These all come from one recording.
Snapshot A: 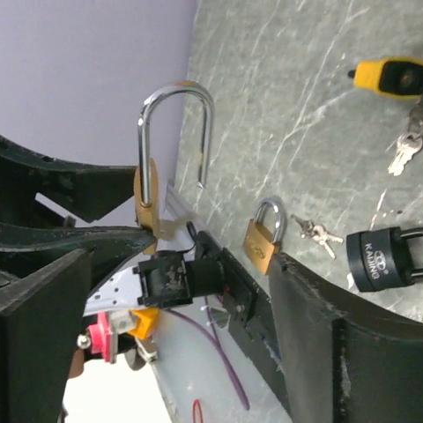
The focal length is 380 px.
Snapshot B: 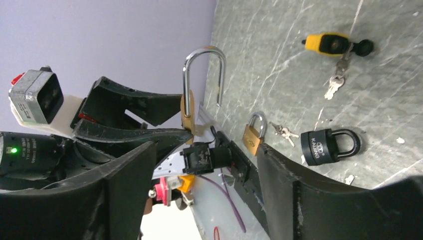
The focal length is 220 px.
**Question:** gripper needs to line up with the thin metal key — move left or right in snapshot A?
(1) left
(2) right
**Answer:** 2

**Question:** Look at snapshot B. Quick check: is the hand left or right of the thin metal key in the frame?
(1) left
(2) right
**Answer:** 1

